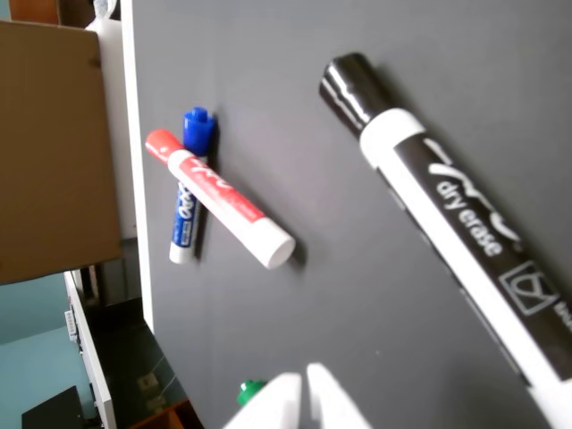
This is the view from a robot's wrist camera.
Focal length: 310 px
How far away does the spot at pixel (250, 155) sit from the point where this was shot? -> Close to 0.161 metres.
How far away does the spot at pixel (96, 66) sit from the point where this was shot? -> Close to 0.545 metres.
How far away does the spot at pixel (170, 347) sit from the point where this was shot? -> Close to 0.361 metres.
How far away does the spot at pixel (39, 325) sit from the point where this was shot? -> Close to 2.445 metres.
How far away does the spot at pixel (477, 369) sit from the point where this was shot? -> Close to 0.086 metres.
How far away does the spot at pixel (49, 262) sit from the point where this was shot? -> Close to 0.545 metres.
